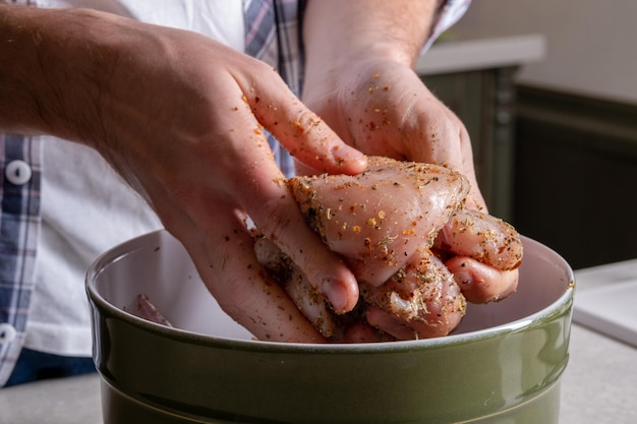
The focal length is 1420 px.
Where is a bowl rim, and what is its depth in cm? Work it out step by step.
Position in the image: (309, 348)
Edge pixels: (90, 299), (566, 307)
Size in the image = sqrt((566 - 90)^2 + (307 - 299)^2) = 476 px
True size ≈ 23.5 cm
Depth = focal length * true size / size in the image = 1420 * 23.5 / 476 = 70.1 cm
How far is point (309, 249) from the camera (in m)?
0.75
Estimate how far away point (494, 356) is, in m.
0.70
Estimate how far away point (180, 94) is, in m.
0.78
